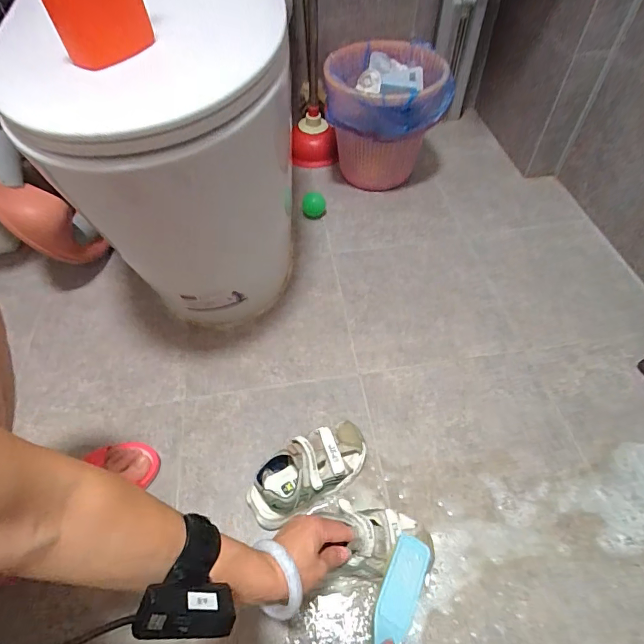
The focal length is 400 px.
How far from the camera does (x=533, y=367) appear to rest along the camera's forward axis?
67.8cm

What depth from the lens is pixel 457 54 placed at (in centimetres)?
103.4

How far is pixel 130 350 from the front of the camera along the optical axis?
2.426ft

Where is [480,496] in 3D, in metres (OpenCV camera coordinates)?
(0.224, 0.246, 0.561)

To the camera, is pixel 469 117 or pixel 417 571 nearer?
pixel 417 571

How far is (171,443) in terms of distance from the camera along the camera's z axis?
2.037ft

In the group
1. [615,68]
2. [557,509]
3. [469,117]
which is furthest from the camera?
[469,117]

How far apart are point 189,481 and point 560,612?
0.504 meters

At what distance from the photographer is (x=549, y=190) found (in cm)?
95.6

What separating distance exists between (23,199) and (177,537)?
0.640m

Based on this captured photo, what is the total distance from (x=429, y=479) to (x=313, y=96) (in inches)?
38.95

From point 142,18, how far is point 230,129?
170mm

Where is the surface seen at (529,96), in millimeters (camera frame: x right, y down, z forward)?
(490, -533, 939)

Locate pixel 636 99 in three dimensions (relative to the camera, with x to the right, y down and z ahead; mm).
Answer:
(587, -416, 743)

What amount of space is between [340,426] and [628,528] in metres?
0.402

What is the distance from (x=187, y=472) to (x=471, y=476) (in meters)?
0.418

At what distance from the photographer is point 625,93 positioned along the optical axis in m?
0.760

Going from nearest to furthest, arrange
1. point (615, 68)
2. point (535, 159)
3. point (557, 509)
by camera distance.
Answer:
1. point (557, 509)
2. point (615, 68)
3. point (535, 159)

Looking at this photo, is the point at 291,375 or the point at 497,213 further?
the point at 497,213

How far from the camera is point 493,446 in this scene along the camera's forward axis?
1.965 feet

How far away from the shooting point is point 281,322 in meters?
0.761

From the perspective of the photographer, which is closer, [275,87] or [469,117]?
[275,87]

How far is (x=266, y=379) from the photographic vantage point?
2.265 feet
